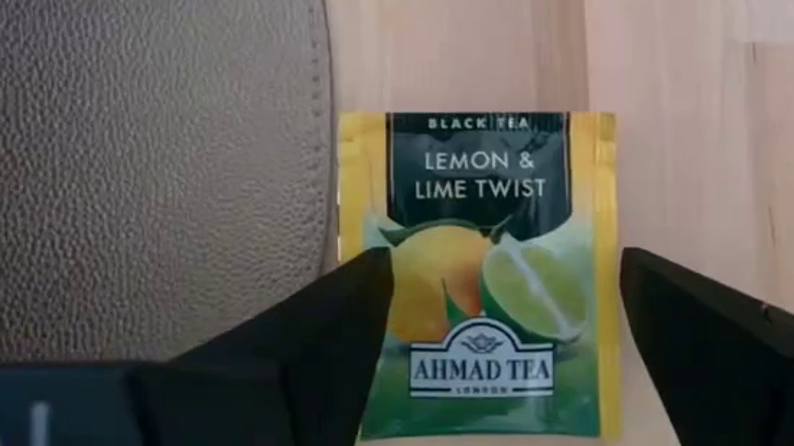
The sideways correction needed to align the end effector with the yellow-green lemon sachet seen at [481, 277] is 0.7 centimeters to the left.
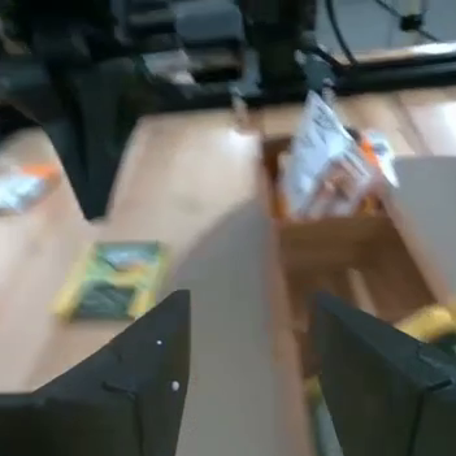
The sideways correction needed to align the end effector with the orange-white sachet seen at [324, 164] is 5.0 centimeters to the right.
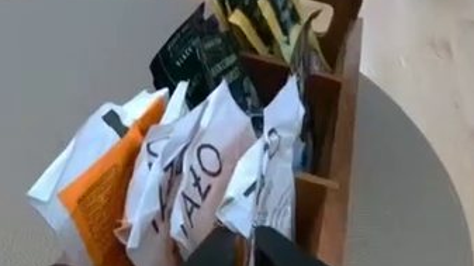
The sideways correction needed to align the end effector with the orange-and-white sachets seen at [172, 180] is 1.9 centimeters to the left.
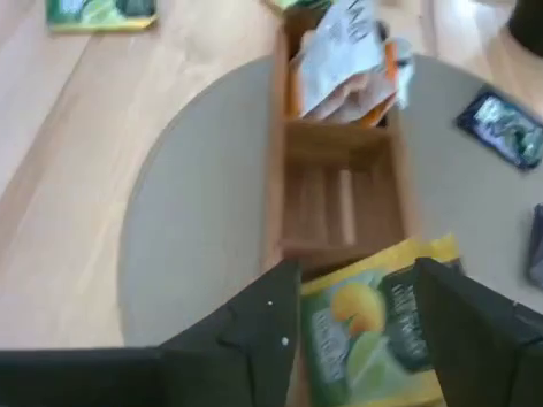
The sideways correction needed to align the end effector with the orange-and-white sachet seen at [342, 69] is 0.3 centimeters to the left.
